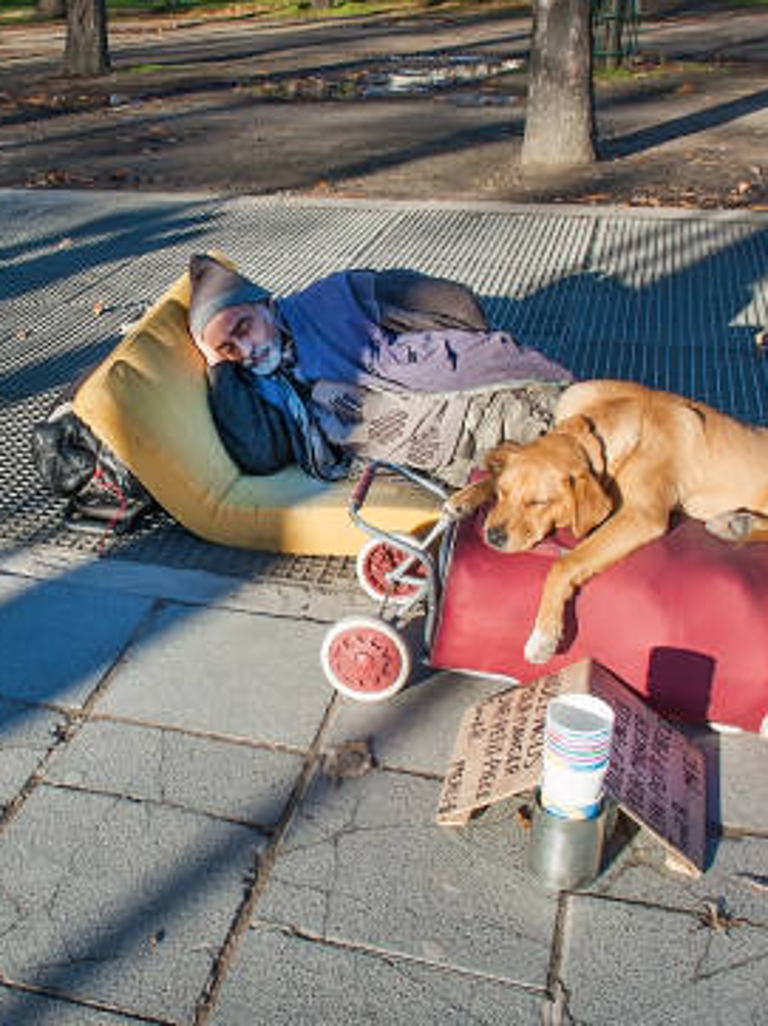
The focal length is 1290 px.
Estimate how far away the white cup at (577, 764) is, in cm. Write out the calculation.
Edge pixels: (581, 693), (572, 819)
True size ≈ 28.9 cm
Size in the image = √((581 - 572)² + (819 - 693)²) = 126 px
Distance = focal length × true size / size in the image = 1290 × 28.9 / 126 = 295.9 cm
